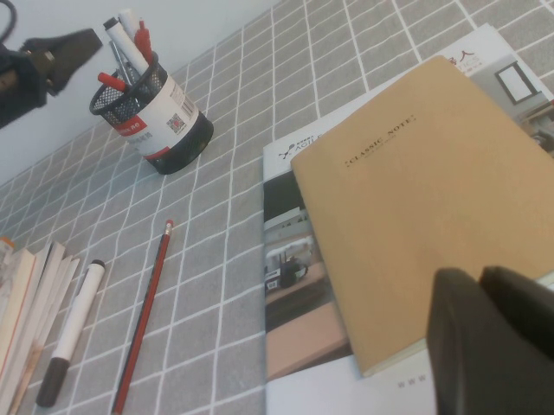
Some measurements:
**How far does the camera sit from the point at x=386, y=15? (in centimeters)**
About 51.9 cm.

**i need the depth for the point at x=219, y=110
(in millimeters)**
About 601 mm.

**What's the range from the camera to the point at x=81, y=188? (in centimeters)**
About 67.8 cm.

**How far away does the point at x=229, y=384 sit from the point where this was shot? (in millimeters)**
About 332 mm.

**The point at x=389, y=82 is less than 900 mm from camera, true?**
Yes.

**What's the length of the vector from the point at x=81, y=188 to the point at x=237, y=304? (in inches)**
About 15.2 in.

